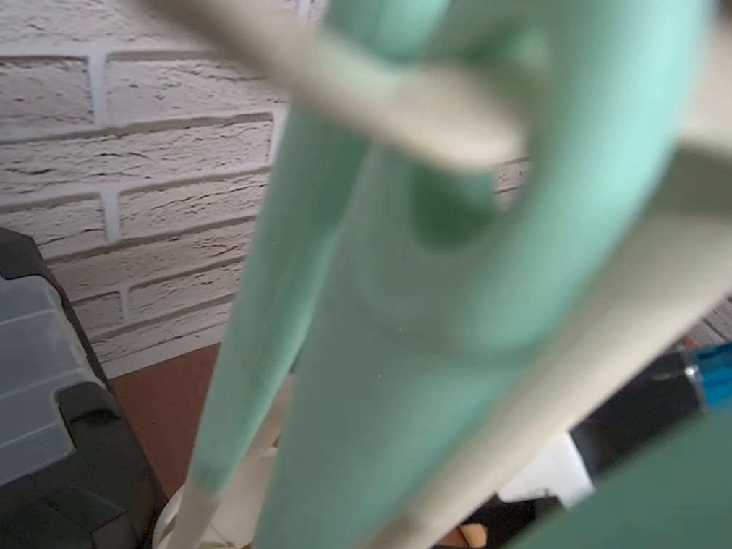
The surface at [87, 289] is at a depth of 386 mm.
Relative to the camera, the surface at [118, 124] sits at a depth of 317 mm.
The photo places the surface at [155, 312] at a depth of 443 mm.
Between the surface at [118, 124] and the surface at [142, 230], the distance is 87 mm.
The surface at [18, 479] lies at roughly 197 mm from the camera.
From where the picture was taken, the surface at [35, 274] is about 267 mm away.
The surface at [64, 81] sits 284 mm from the camera.
